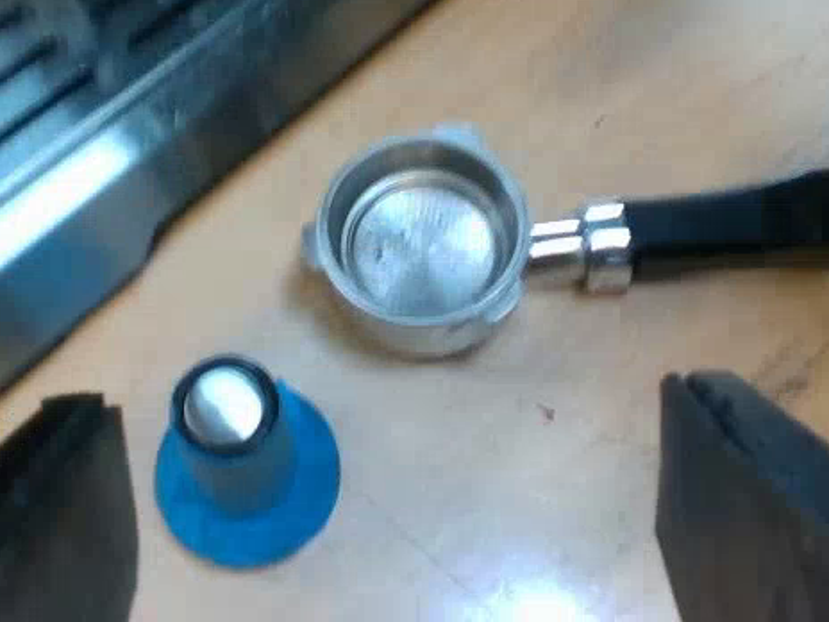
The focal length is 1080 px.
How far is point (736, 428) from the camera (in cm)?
10.0
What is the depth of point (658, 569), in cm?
29.4
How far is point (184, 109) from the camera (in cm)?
30.1
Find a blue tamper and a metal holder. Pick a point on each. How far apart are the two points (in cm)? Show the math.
Blue tamper: pixel (245, 462), depth ≈ 24.2 cm
Metal holder: pixel (424, 243), depth ≈ 31.6 cm
Gap across the image ≈ 6.4 cm
Depth gap = 31.6 - 24.2 = 7.4 cm
Straight-line distance = √(gap across the image² + depth gap²) = √(6.4² + 7.4²) = 9.8 cm
